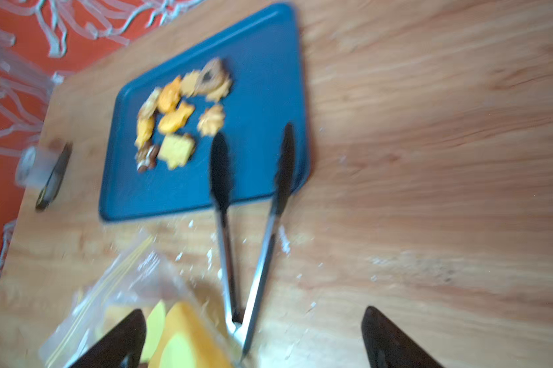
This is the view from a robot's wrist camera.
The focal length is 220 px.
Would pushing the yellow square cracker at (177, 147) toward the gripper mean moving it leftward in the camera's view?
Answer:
no
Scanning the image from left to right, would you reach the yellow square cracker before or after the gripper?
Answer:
before
